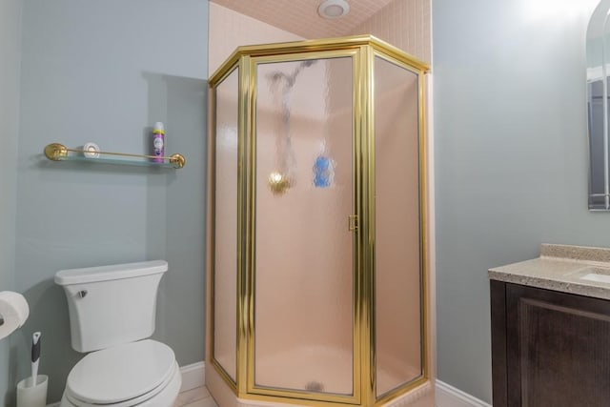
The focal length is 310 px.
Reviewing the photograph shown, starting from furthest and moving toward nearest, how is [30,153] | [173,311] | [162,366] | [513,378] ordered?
[173,311] > [30,153] > [162,366] > [513,378]

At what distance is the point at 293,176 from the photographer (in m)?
1.61

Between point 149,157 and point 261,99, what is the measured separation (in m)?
0.71

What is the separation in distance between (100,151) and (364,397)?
5.96 ft

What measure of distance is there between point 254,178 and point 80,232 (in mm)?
960

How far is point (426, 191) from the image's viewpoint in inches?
68.9

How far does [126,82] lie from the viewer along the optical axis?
5.66 feet

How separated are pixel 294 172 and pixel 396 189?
551 millimetres

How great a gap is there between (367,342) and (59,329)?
1.54 metres

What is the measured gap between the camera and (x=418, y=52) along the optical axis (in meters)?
1.84

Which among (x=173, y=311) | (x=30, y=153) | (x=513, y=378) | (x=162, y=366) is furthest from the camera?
(x=173, y=311)

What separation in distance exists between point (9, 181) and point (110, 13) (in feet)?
3.39

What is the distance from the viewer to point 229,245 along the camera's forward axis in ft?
5.70

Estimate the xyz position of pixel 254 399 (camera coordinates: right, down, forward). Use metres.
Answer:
(-0.25, 0.97, 1.50)

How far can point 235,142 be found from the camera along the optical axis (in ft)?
5.51

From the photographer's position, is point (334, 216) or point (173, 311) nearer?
point (334, 216)

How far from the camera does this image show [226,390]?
1636mm

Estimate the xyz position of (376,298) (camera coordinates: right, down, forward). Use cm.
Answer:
(35, 46, 149)

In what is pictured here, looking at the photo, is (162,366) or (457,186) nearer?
(162,366)

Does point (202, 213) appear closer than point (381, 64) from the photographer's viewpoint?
No

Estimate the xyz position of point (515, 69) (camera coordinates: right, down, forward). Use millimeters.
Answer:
(986, -631, 1433)

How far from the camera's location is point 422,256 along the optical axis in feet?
5.66

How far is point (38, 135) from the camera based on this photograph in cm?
151
